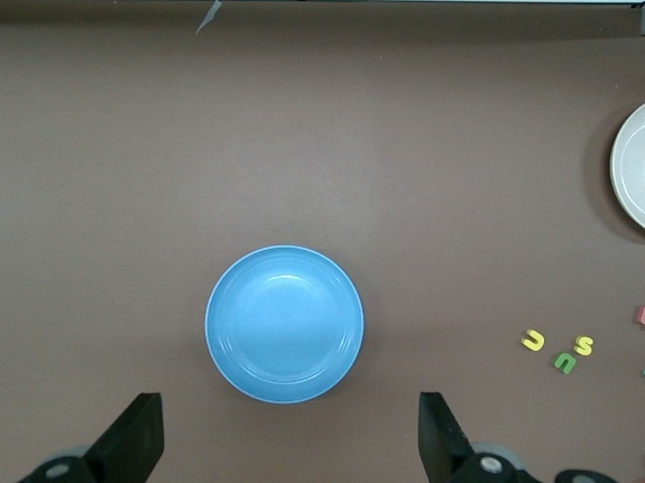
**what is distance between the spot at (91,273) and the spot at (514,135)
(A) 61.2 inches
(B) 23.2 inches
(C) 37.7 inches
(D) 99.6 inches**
B

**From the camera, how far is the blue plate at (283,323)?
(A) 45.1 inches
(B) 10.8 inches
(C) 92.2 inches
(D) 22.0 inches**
D

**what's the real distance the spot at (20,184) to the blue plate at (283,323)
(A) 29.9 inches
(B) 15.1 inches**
B

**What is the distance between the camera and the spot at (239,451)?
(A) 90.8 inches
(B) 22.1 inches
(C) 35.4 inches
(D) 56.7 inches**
B

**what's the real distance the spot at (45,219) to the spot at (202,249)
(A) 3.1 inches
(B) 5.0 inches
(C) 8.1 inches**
C

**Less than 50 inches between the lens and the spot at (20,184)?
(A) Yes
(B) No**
A

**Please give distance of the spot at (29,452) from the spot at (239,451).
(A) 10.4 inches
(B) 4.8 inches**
A

